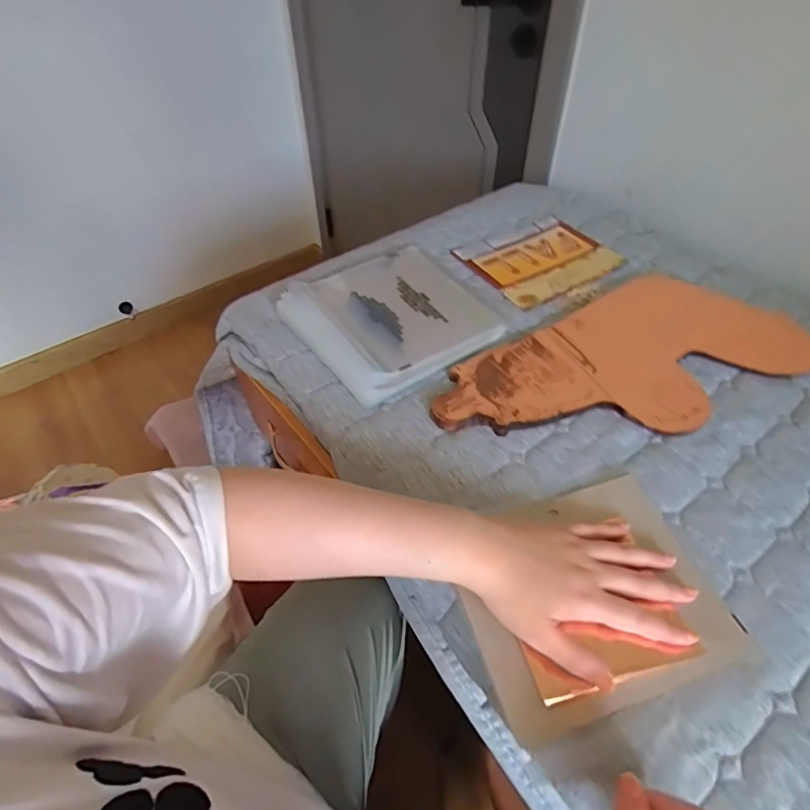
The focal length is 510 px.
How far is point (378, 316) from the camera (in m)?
0.61
